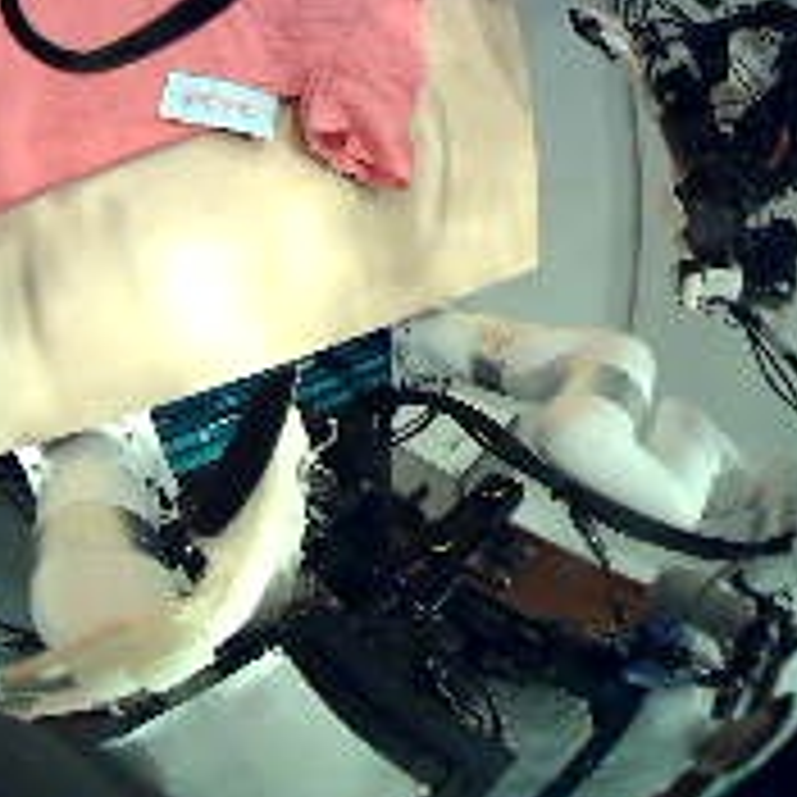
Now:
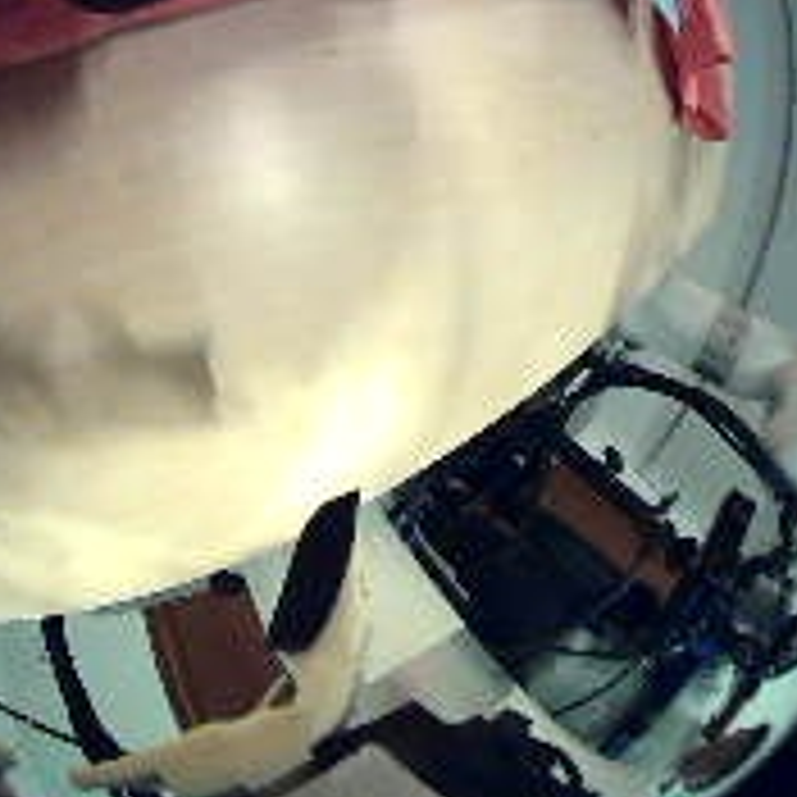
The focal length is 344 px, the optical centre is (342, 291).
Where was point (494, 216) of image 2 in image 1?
[123, 248]
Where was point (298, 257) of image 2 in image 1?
[37, 258]
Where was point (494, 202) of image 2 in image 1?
[121, 242]
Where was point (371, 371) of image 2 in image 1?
[71, 312]
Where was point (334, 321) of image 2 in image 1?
[52, 284]
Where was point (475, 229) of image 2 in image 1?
[113, 253]
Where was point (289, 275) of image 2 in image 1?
[35, 264]
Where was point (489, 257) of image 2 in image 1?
[126, 267]
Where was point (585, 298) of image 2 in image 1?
[250, 305]
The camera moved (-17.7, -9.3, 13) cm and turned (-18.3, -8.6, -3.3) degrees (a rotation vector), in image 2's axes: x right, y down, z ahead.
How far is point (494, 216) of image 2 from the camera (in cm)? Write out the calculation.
In image 1: (123, 248)
Lens distortion: too large to triangulate
Estimated depth ≈ 10.4 cm
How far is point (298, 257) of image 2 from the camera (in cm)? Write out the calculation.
In image 1: (37, 258)
Lens distortion: too large to triangulate
Estimated depth ≈ 7.7 cm
